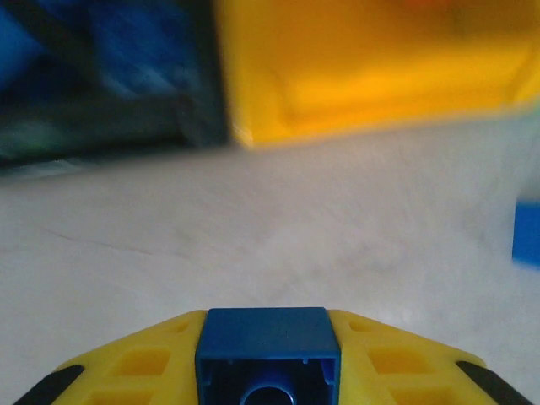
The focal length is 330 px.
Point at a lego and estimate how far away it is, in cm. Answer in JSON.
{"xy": [526, 251], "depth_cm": 16.4}
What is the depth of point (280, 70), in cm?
10.1
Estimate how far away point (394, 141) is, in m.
0.159
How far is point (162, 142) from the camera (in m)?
0.117
